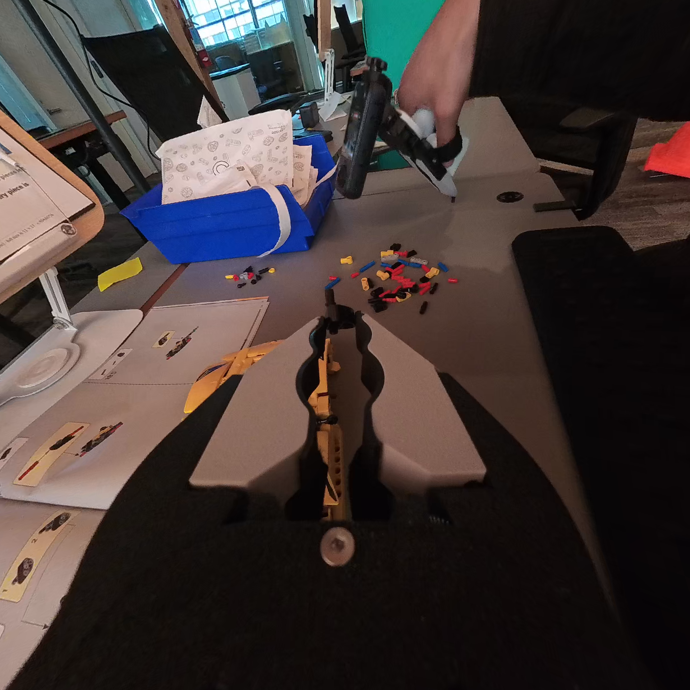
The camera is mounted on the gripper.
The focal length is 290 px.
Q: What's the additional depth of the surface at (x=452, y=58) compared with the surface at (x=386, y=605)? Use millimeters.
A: Around 240 millimetres.
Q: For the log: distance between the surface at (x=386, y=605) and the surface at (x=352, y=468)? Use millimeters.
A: Around 183 millimetres.
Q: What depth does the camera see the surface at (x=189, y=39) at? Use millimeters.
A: Around 3076 millimetres.
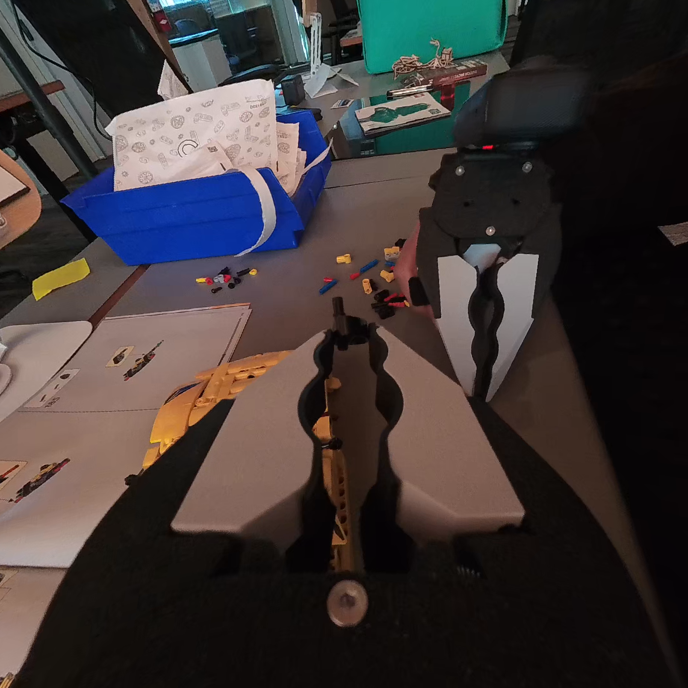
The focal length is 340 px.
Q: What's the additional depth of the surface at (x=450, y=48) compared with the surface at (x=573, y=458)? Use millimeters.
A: Around 790 millimetres.
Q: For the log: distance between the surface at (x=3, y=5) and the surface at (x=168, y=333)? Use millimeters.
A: Around 5200 millimetres.
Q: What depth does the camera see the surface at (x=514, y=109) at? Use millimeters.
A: Around 143 millimetres.
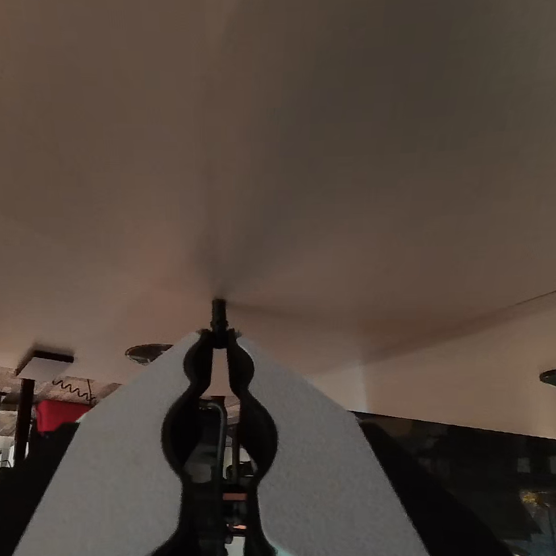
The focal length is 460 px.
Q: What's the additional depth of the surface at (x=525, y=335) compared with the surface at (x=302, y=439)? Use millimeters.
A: Around 111 millimetres.
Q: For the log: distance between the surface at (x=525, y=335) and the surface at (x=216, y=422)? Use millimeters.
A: Around 1819 millimetres.
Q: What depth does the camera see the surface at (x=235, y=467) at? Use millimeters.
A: Around 2627 millimetres.
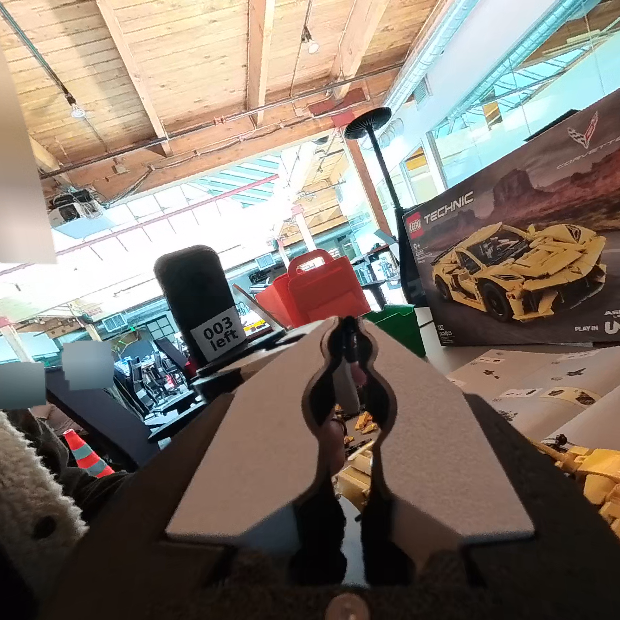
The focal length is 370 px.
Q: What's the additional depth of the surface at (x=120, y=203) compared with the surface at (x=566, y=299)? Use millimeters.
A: Around 4806 millimetres.
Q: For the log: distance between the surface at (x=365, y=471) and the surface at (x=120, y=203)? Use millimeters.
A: Around 5660 millimetres.
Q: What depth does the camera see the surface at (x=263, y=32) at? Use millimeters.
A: Around 3952 millimetres.
